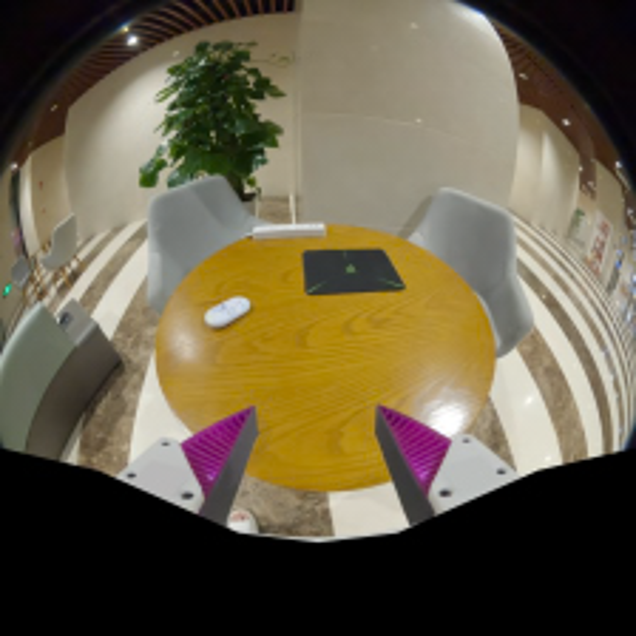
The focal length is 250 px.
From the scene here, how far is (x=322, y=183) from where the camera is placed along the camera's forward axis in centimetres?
109.0

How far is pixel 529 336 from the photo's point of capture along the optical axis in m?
1.584

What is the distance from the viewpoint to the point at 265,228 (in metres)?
0.761

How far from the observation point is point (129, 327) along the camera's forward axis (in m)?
1.508

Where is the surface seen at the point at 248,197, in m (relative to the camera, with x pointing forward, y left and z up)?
(1.870, 0.591, 1.011)

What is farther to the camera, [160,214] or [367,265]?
[160,214]

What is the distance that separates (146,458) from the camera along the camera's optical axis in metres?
0.074

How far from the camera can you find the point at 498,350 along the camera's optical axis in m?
0.893

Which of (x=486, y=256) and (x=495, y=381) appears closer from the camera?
(x=486, y=256)

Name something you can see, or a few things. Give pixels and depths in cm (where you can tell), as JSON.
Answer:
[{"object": "potted plant", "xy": [217, 109]}, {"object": "white mouse", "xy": [225, 308], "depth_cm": 50.1}, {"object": "round wooden table", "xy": [313, 370], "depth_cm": 42.3}, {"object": "marble floor", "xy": [285, 501], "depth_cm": 84.5}]

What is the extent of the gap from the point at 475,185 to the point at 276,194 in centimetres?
303.2

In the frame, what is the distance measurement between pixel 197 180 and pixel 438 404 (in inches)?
55.96

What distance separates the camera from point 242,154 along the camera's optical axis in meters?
1.297

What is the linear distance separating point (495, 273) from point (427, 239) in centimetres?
42.3

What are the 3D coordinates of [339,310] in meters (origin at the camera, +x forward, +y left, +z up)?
(0.531, -0.045, 0.013)

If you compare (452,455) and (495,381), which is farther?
(495,381)

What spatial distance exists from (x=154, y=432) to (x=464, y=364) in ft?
4.506

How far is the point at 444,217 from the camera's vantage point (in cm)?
108.9
